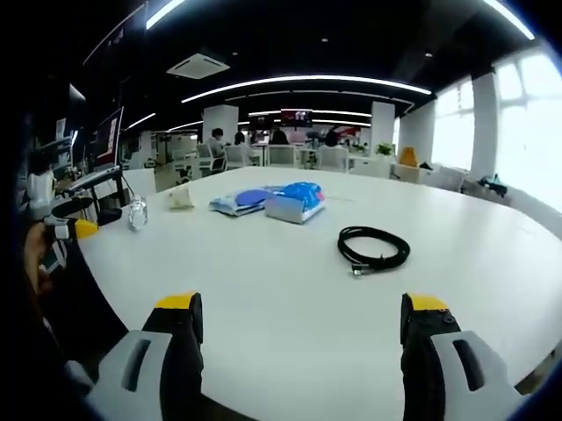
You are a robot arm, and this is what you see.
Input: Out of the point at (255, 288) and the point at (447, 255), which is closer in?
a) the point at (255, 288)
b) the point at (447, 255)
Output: a
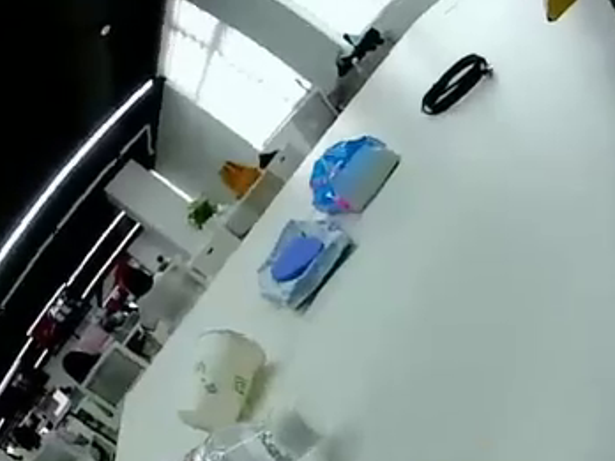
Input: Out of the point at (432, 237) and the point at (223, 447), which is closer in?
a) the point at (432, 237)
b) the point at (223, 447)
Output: b
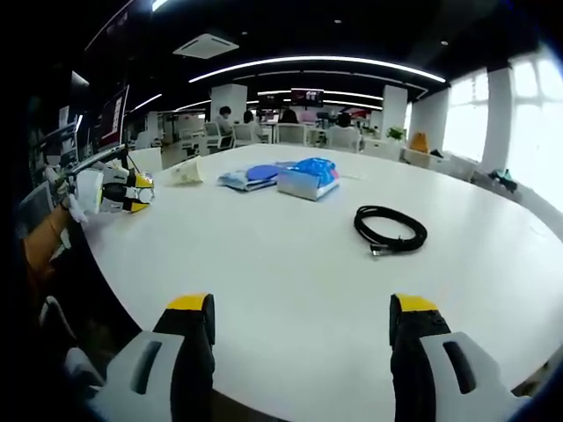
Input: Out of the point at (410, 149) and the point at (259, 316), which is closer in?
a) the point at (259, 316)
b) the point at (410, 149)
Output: a
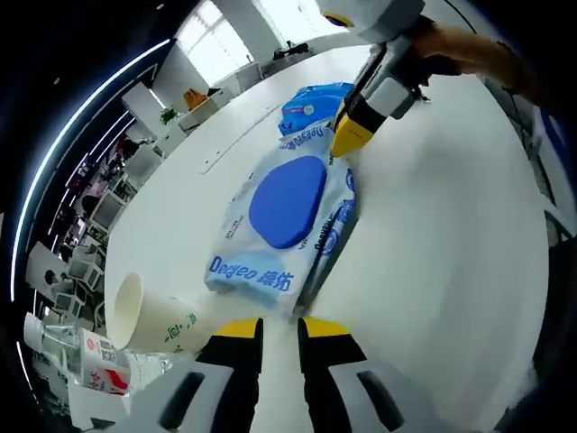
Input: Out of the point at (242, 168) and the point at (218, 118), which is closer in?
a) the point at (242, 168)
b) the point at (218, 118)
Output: a
